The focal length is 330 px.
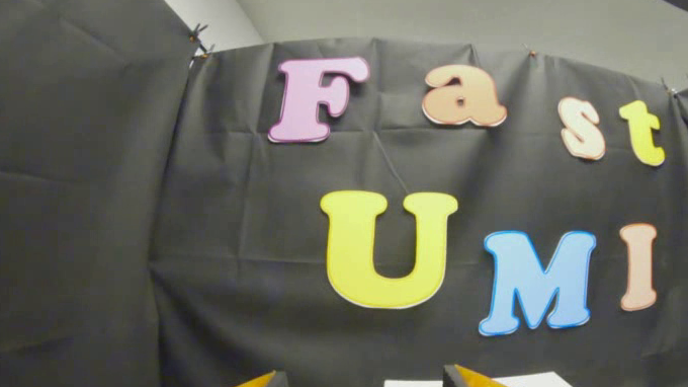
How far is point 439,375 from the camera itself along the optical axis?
673 mm

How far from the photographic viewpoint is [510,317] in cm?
71.0

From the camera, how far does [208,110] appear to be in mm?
981

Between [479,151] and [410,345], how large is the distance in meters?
0.632

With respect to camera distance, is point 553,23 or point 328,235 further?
point 553,23

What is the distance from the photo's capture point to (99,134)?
2.179ft

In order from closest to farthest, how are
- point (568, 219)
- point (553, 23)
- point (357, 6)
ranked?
point (568, 219) → point (553, 23) → point (357, 6)

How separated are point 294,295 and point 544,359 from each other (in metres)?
0.721

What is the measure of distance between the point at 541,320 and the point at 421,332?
1.136 ft

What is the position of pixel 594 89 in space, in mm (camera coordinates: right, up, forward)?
(930, 487, 898)

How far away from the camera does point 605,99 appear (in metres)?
0.878

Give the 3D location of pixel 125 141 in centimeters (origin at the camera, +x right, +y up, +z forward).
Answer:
(-61.1, 18.3, 75.0)

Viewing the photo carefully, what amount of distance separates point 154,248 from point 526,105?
1255mm

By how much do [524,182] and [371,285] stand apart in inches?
21.25

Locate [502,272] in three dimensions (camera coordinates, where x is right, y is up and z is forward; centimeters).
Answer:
(41.6, -22.7, 75.3)

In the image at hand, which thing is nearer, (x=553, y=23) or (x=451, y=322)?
(x=451, y=322)

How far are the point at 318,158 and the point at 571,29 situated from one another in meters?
2.445

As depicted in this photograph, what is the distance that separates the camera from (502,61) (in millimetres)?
973

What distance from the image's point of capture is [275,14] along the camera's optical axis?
99.65 inches

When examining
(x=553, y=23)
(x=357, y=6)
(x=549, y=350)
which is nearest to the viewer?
(x=549, y=350)

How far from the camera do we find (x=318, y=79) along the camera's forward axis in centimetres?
102.0

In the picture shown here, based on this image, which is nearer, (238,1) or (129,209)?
(129,209)

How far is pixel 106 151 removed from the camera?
683 millimetres
